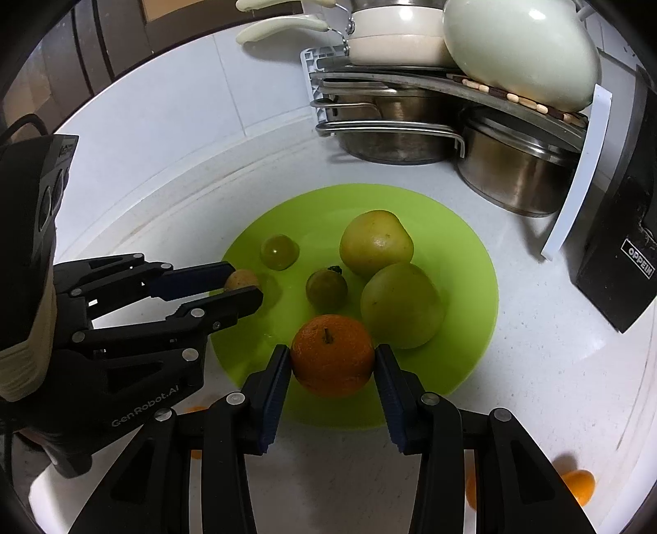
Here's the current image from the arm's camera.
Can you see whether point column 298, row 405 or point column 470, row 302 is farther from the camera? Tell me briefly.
Point column 470, row 302 lies farther out.

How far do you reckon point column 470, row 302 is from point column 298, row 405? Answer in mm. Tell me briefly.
Best guess: 127mm.

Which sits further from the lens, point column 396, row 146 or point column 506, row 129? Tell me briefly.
Point column 396, row 146.

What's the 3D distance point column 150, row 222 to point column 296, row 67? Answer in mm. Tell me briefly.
The distance is about 354mm.

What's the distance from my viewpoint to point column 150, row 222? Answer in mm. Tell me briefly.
Its depth is about 334mm.

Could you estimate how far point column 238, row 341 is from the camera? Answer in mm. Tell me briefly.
About 162mm from the camera.

